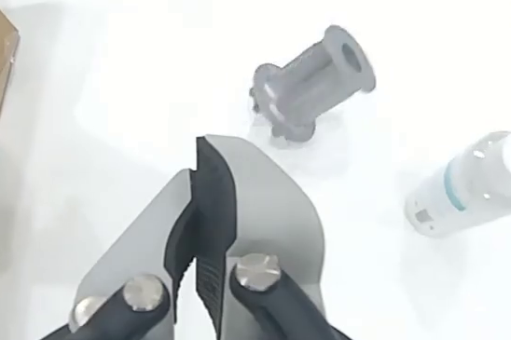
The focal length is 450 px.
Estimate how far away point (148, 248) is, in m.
0.100
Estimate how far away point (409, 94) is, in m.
0.319
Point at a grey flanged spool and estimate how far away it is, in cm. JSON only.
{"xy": [313, 90], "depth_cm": 27.3}
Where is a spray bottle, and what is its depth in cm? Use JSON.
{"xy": [490, 183], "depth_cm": 20.1}
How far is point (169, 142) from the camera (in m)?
0.336
